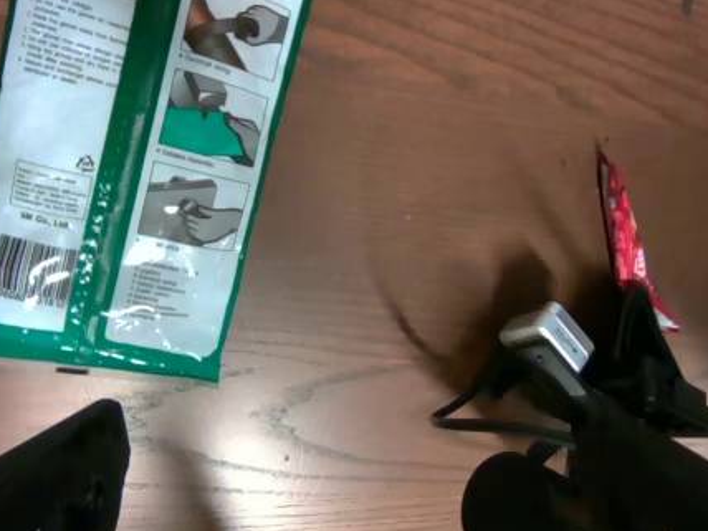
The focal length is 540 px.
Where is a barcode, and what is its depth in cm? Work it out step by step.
Position in the image: (33, 267)
Opposite edges: (27, 300), (38, 243)
Apparent size = √((38 - 27)² + (300 - 243)²) = 58 px
True size ≈ 3.0 cm
Distance = focal length · true size / apparent size = 540 · 3.0 / 58 = 27.9 cm
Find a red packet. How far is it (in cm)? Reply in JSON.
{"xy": [621, 225], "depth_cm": 37.4}
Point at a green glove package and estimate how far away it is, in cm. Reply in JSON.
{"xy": [154, 25], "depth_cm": 26.1}
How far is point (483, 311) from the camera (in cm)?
36.9
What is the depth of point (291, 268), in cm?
32.3
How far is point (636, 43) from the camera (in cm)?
36.3
